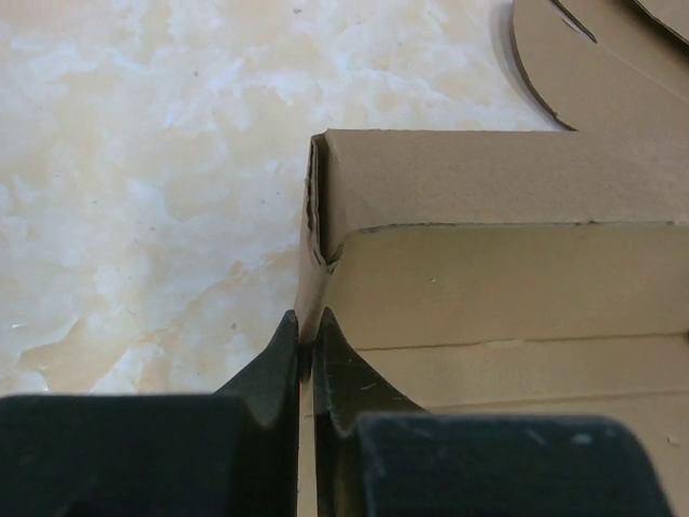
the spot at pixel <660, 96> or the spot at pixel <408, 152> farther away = the spot at pixel <660, 96>
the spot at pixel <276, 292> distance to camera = 21 cm
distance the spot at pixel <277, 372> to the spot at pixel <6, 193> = 18 cm
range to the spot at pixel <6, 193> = 19 cm
